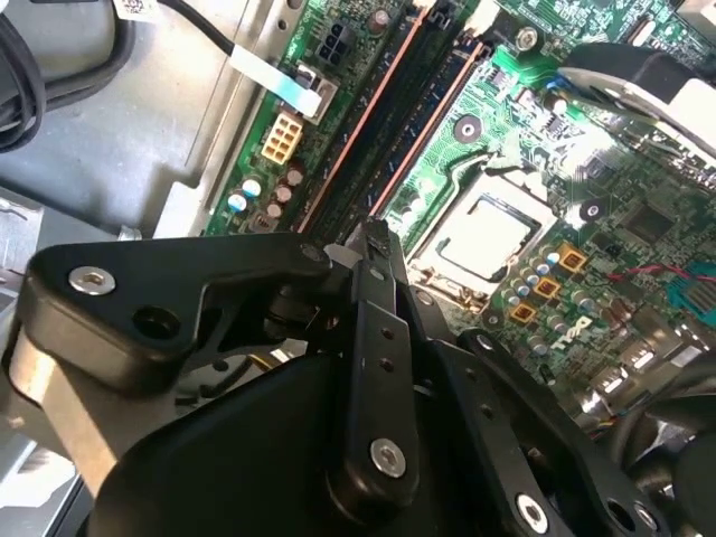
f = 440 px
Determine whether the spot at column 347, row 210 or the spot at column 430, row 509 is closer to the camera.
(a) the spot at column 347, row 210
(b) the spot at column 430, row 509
b
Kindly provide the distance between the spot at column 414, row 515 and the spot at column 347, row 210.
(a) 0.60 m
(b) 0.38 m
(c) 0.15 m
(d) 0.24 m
c
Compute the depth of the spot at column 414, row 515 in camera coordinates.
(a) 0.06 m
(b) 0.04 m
a
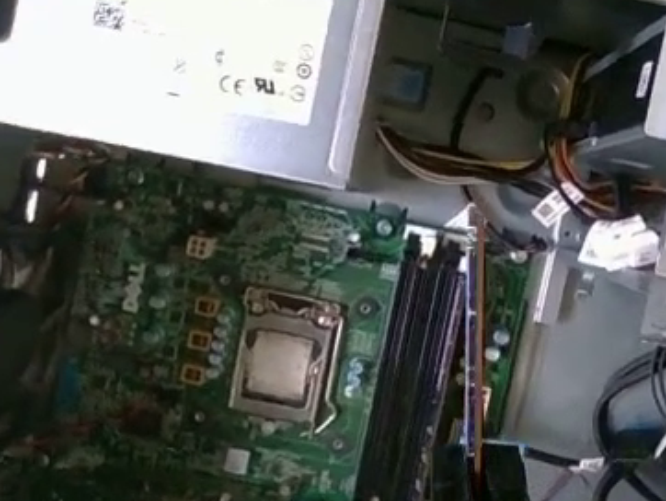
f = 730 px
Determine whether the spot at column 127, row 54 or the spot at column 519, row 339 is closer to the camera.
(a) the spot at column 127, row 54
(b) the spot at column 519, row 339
a
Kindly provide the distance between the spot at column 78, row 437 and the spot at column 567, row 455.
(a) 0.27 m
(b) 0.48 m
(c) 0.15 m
a
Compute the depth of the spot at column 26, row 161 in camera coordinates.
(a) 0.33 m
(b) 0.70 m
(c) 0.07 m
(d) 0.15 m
a
